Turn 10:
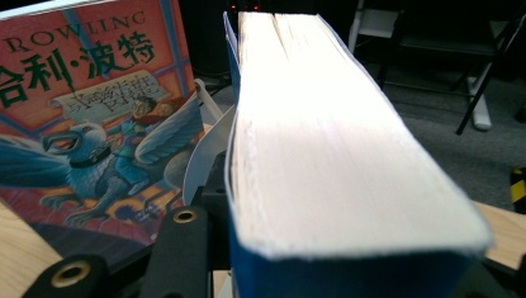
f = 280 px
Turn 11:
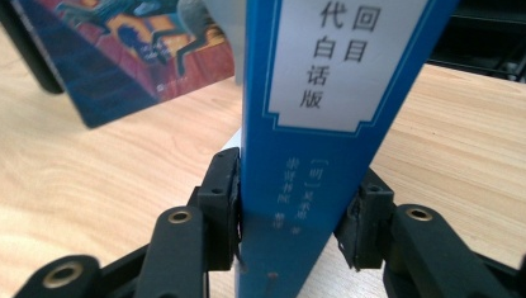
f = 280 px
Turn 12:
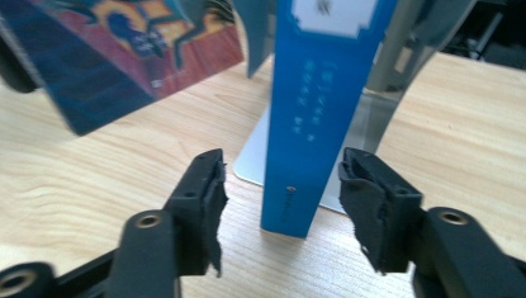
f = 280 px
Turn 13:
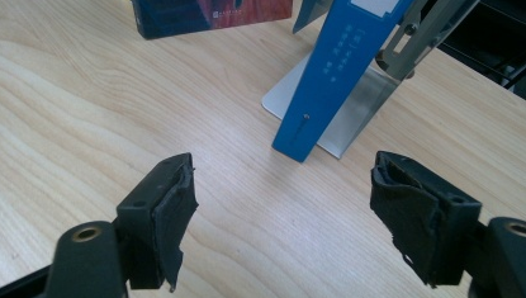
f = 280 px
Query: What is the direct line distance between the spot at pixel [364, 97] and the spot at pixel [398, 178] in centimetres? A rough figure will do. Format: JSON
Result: {"result_cm": 20}
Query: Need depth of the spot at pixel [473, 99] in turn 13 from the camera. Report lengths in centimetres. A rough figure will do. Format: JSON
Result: {"result_cm": 31}
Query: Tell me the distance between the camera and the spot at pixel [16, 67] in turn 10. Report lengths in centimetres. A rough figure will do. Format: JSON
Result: {"result_cm": 17}
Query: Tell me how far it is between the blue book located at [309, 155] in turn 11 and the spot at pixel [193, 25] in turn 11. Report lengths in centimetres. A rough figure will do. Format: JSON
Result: {"result_cm": 25}
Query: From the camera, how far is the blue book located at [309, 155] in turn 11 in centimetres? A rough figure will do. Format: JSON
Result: {"result_cm": 6}
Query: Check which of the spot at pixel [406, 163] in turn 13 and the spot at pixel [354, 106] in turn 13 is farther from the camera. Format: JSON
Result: {"result": "spot at pixel [354, 106] in turn 13"}
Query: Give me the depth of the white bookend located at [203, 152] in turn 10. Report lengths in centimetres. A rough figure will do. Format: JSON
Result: {"result_cm": 21}
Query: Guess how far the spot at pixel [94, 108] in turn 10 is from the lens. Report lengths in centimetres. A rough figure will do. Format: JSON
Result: {"result_cm": 21}
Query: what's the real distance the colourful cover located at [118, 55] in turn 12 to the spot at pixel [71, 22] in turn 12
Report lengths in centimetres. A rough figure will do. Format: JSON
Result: {"result_cm": 3}
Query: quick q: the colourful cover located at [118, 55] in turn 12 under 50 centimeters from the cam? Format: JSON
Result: {"result": true}
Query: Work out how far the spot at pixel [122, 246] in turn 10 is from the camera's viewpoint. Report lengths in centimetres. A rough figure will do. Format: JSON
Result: {"result_cm": 28}
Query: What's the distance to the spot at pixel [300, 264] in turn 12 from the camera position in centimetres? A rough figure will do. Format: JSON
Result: {"result_cm": 15}
